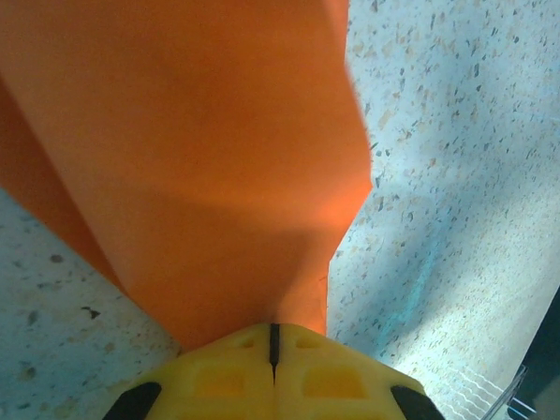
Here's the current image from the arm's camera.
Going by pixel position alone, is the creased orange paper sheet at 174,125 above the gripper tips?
Yes.
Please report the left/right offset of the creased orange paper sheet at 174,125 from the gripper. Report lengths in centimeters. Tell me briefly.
About 1.6 cm left, I think.
